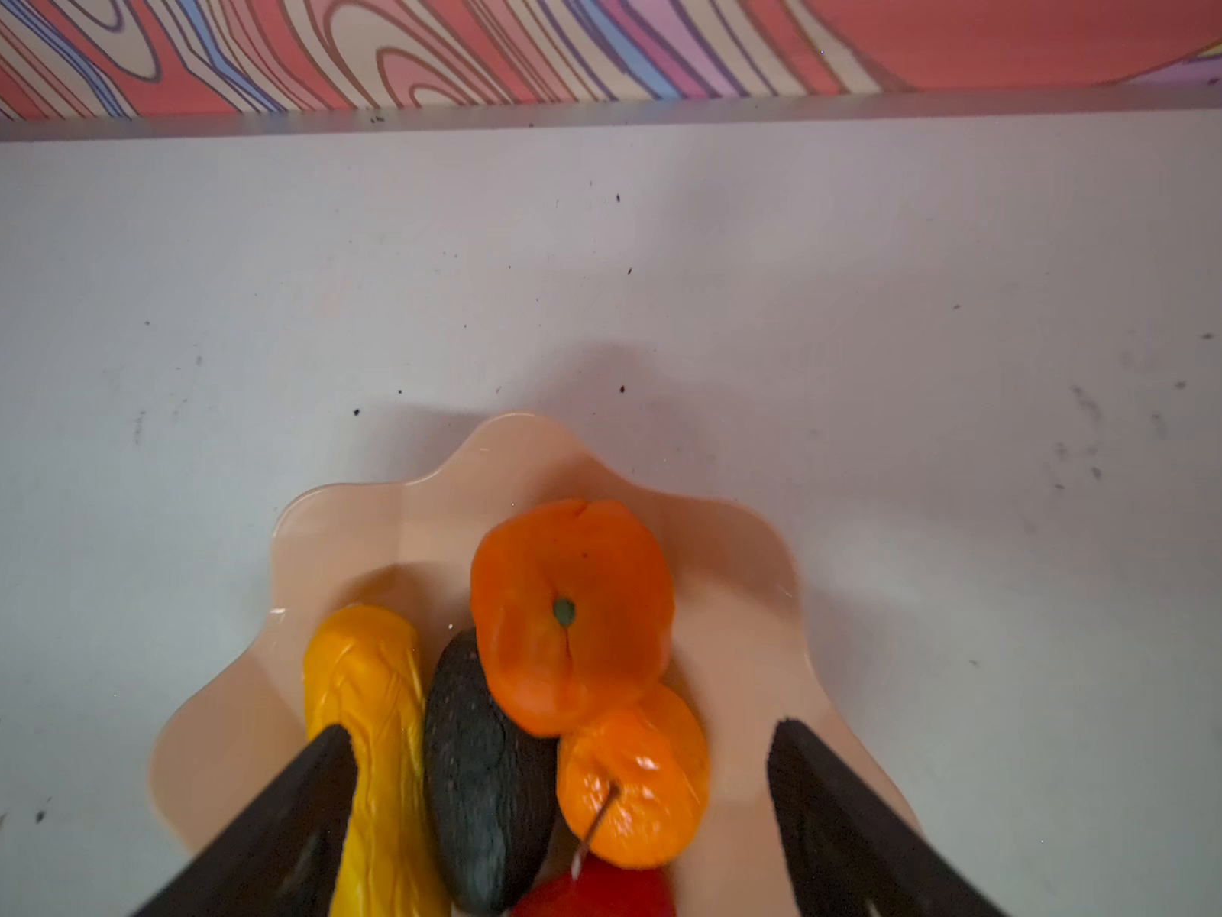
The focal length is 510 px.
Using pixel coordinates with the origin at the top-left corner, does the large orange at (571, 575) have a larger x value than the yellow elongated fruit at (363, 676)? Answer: yes
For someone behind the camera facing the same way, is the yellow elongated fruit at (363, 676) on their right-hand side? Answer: no
